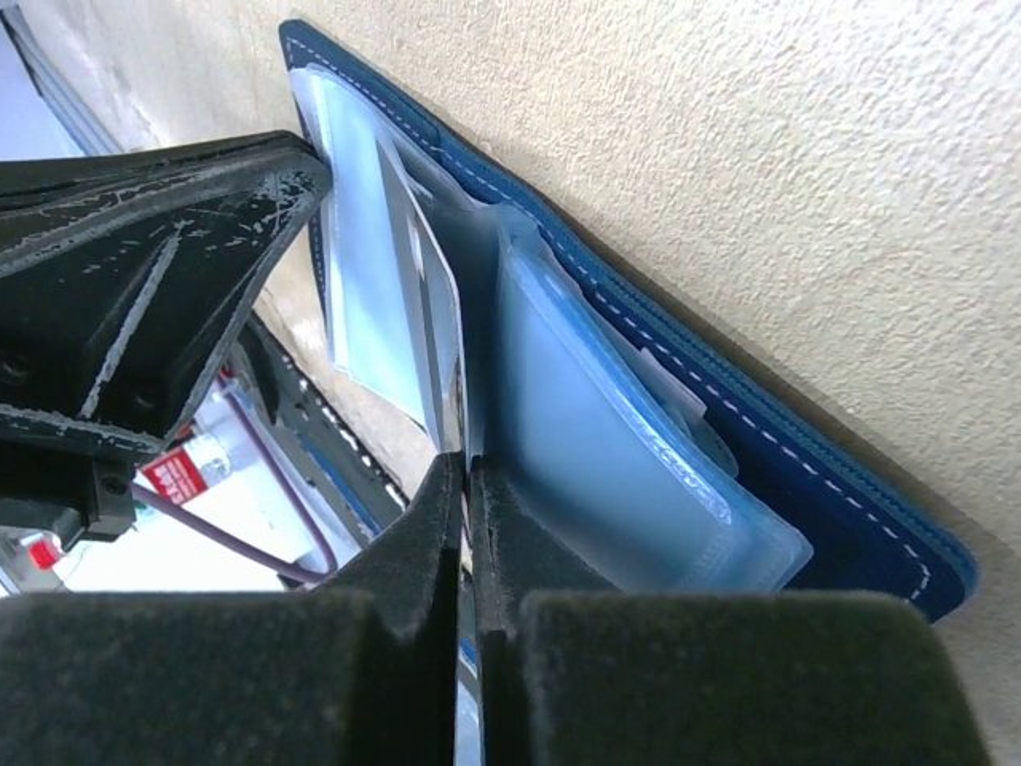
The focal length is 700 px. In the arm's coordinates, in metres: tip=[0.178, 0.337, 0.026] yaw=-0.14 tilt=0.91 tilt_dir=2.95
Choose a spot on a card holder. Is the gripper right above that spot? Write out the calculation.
Card holder: pixel (887, 551)
Going straight down, the gripper lands at: (530, 425)
Error right in the image ~ 0.068 m
Error up in the image ~ 0.049 m (as if seen from straight overhead; perspective puts the point's pixel below the landing spot)
Image right, in the arm's axes = (cos(yaw), sin(yaw)) = (cos(-0.14), sin(-0.14)) = (0.990, -0.140)
Image up, in the arm's axes = (-sin(yaw), cos(yaw)) = (0.140, 0.990)
Move = error right * image right + error up * image up = 0.068 * (0.990, -0.140) + 0.049 * (0.140, 0.990) = (0.074, 0.039) m
Goal = tip + move = (0.178, 0.337) + (0.074, 0.039) = (0.252, 0.376) m
Length of the move = sqrt(0.074**2 + 0.039**2) = 0.084 m
Lined up (within 0.02 m)? 0.084 >= 0.02, so no
